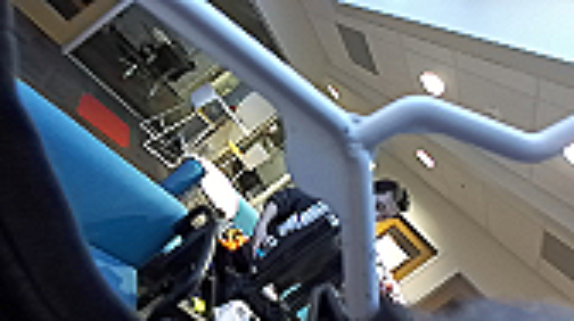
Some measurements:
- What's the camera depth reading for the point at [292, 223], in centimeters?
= 135
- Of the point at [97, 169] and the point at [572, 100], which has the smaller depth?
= point at [97, 169]
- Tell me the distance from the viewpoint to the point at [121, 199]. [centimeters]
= 123
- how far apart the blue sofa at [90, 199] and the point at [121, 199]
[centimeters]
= 11
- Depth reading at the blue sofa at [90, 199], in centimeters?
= 118
